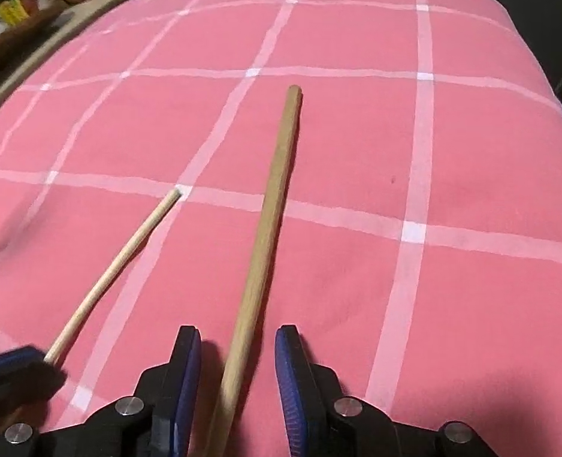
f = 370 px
Distance of the spot at column 339, row 144 from the lens (inches)? Round it.
7
distance from camera to the spot at column 479, row 151 (inches)? Round it.
6
Need to know the nearer one: the spot at column 30, row 365 or the spot at column 305, row 412.
spot at column 305, row 412
Who's farther from the camera here, the spot at column 262, row 109 or the spot at column 316, row 155?
spot at column 262, row 109
